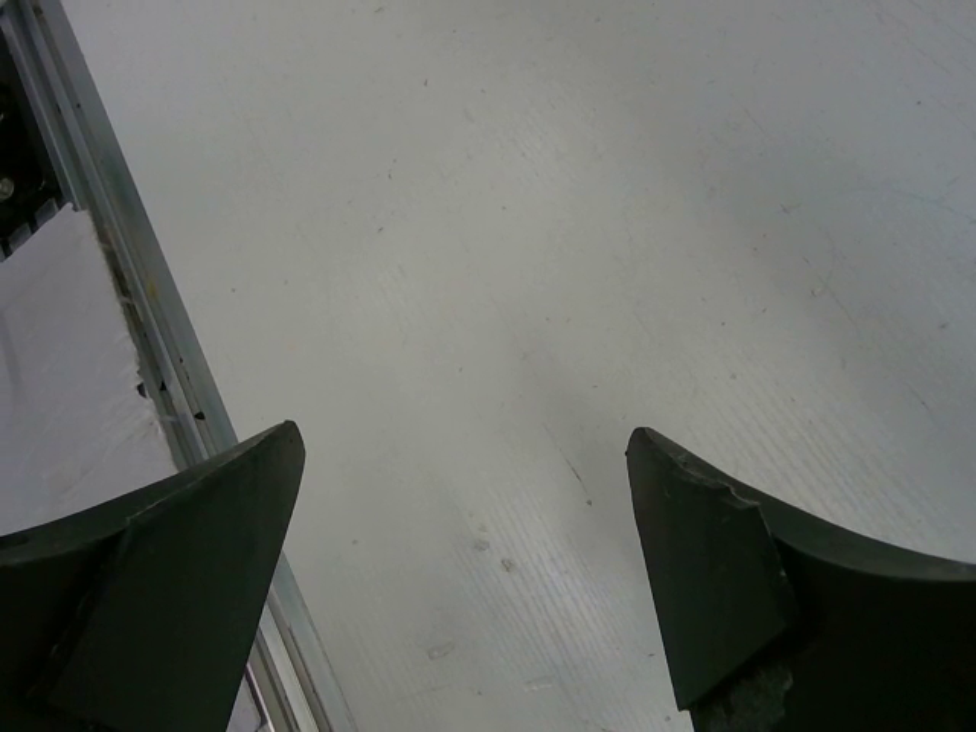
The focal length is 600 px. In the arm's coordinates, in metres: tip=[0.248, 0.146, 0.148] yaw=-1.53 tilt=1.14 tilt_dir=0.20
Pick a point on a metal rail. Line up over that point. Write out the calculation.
Metal rail: at (153, 353)
Where the gripper would land: (566, 475)
Error right in the picture ~ -0.266 m
Error up in the picture ~ 0.079 m
Picture right, in the arm's axes = (cos(yaw), sin(yaw)) = (cos(-1.53), sin(-1.53)) = (0.041, -0.999)
Picture up, in the arm's axes = (-sin(yaw), cos(yaw)) = (0.999, 0.041)
Move = error right * picture right + error up * picture up = -0.266 * (0.041, -0.999) + 0.079 * (0.999, 0.041) = (0.068, 0.269) m
New position = tip + move = (0.248, 0.146) + (0.068, 0.269) = (0.316, 0.415) m
Distance to move = sqrt(0.068**2 + 0.269**2) = 0.277 m
Already lined up (within 0.02 m)? 0.277 >= 0.02, so no
